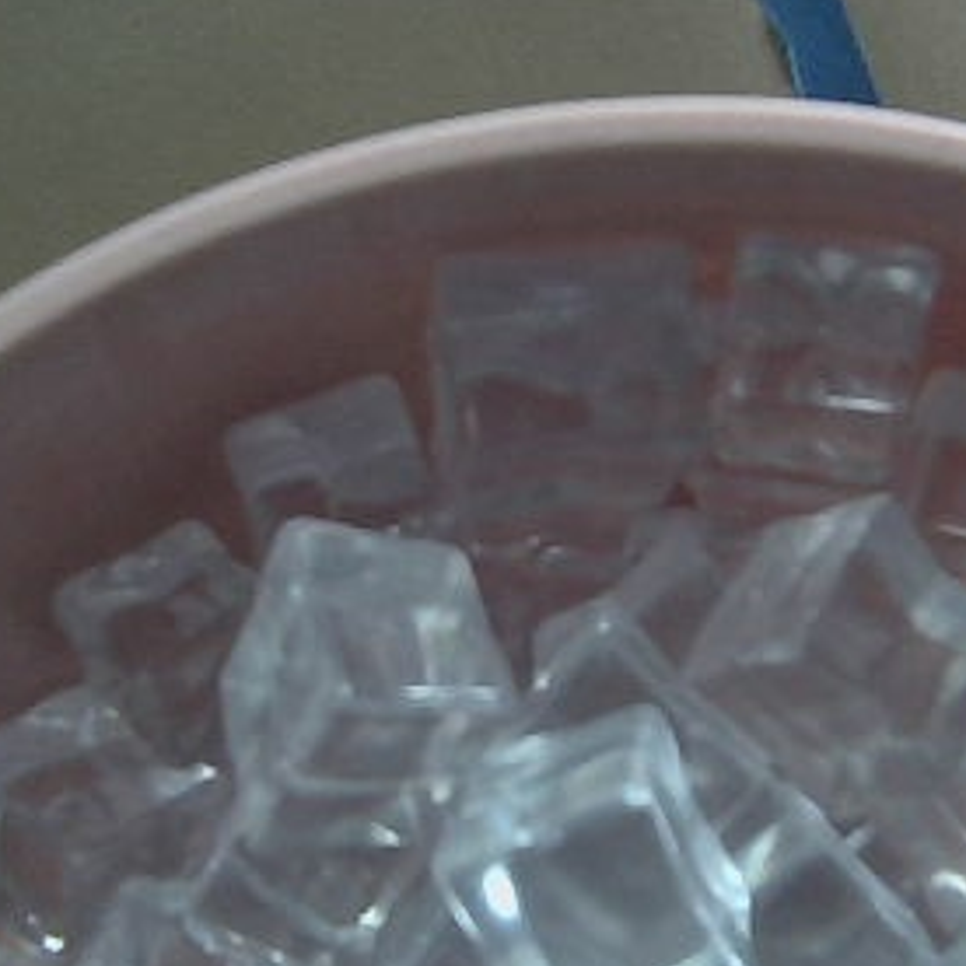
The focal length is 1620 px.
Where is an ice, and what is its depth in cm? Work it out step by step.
Location: (820, 355)
Edge pixels: (724, 337), (913, 372)
Span in pixels = sqrt((913 - 724)**2 + (372 - 337)**2) = 192 px
True span ~ 1.8 cm
Distance from the camera = focal length * true span / span in pixels = 1620 * 1.8 / 192 = 15.2 cm
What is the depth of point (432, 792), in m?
0.16
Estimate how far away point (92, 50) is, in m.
0.21
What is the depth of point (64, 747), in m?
0.18
